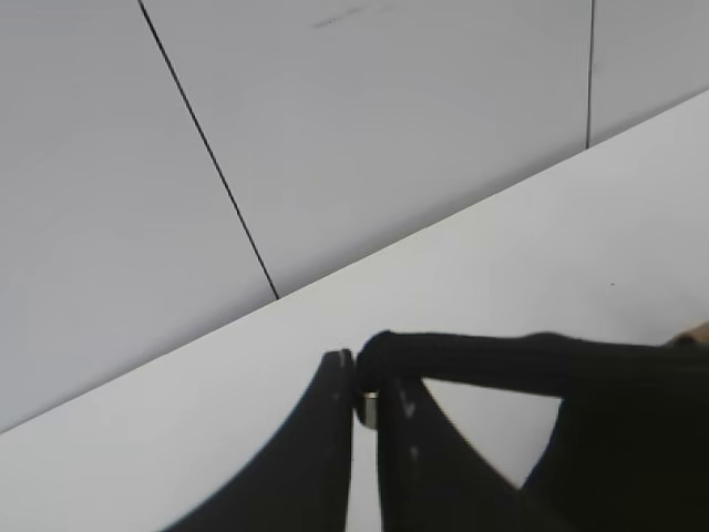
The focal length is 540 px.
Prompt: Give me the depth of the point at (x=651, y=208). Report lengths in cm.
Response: 53.5 cm

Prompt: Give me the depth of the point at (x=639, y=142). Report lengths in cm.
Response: 62.1 cm

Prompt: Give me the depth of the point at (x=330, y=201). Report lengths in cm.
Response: 52.5 cm

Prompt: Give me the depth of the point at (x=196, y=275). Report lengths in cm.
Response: 50.4 cm

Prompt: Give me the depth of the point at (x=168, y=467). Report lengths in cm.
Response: 42.0 cm

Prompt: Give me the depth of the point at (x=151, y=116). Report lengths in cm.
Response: 41.5 cm

